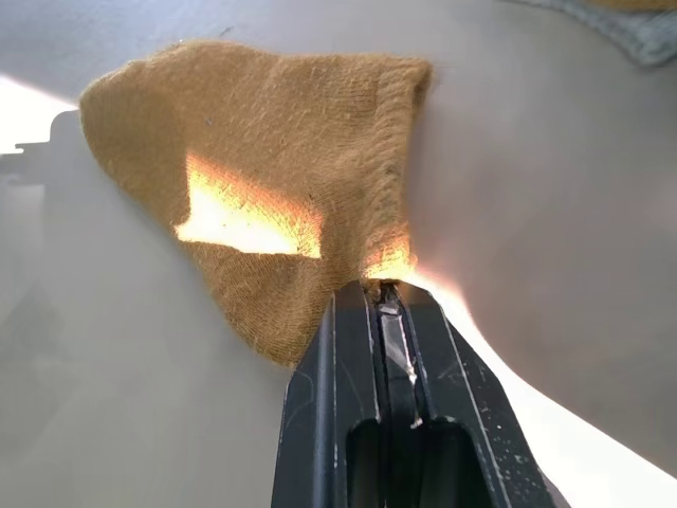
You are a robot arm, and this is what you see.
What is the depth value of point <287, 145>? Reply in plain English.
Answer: It's roughly 11.8 cm from the lens.
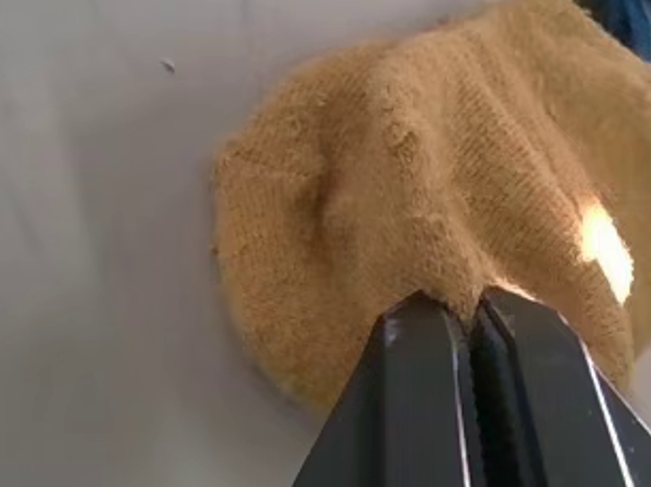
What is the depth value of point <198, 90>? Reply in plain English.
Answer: It's roughly 14.1 cm from the lens.
